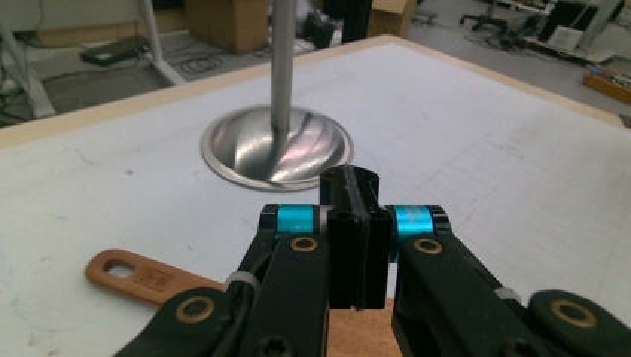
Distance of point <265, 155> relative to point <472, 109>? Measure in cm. ~29.7 centimetres
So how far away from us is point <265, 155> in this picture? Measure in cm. Maybe 29.6 centimetres.
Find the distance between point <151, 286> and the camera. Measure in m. The camera is 0.188 metres from point <151, 286>.
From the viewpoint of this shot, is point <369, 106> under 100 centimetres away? Yes.
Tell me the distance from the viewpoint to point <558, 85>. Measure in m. Looks like 2.366 metres.
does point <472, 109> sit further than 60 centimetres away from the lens No.
